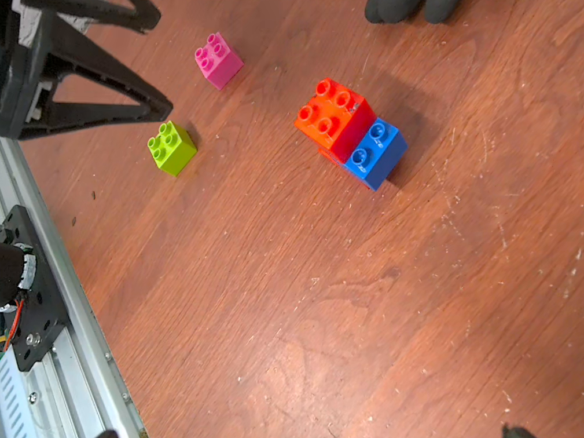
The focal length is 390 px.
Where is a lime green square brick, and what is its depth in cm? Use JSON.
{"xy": [170, 146], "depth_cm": 33.2}
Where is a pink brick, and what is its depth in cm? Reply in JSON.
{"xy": [216, 61], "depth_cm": 33.1}
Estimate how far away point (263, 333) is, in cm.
26.4
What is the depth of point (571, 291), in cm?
18.4
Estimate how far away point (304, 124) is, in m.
0.216
